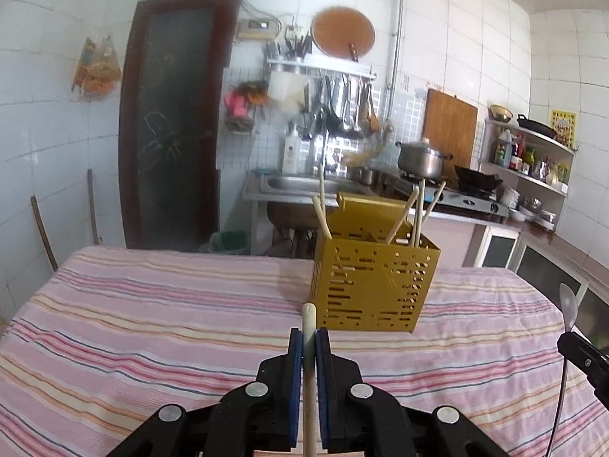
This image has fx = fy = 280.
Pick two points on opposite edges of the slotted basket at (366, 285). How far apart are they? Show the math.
Actual span ≈ 18.3 cm
Edges: (367, 330), (385, 199)
Apparent span = √((385 - 367)² + (330 - 199)²) = 132 px
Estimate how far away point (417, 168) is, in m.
1.209
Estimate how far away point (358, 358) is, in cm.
31.6
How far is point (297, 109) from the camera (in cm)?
128.2
